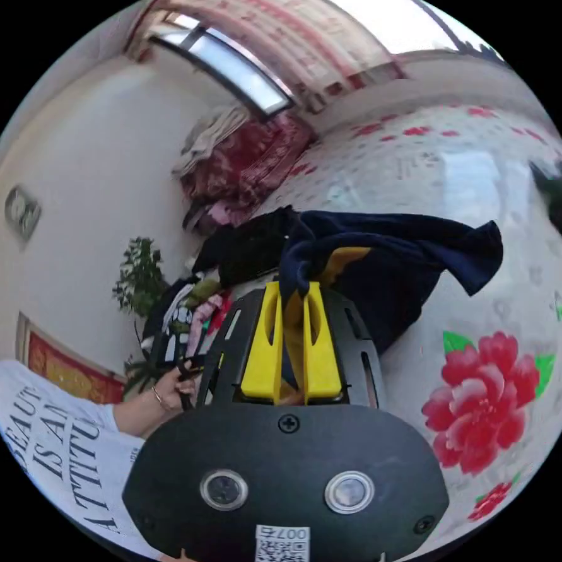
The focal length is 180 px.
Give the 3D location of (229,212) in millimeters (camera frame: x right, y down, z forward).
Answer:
(-332, -445, 1089)

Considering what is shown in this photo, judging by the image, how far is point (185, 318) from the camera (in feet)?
1.867

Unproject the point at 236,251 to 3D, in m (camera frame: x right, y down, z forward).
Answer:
(-0.160, -0.106, 0.630)

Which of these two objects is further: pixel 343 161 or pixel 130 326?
pixel 130 326

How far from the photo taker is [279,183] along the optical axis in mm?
1107

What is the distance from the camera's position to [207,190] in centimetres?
101.2

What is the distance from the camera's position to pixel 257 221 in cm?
63.4

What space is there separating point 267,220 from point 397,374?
563 millimetres

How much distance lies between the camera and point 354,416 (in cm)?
4.3

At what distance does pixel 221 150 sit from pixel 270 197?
460 mm

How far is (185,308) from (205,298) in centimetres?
8.6

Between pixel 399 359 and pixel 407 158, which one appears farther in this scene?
pixel 407 158

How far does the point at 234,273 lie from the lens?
2.114 ft

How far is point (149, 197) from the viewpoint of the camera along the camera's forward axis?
1044 millimetres

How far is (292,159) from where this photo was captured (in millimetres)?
1187

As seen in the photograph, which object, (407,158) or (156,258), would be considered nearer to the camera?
(407,158)

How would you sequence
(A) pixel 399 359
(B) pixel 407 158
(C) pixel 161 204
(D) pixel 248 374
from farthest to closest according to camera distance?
(C) pixel 161 204
(B) pixel 407 158
(A) pixel 399 359
(D) pixel 248 374

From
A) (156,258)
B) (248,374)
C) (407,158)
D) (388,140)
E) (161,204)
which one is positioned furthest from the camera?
(161,204)

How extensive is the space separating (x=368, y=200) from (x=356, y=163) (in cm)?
33.5

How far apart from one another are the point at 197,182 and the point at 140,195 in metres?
0.468

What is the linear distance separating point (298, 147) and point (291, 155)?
130 mm

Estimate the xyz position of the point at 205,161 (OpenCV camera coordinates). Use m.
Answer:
(-0.475, -0.765, 0.928)

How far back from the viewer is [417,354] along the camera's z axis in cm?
20.2
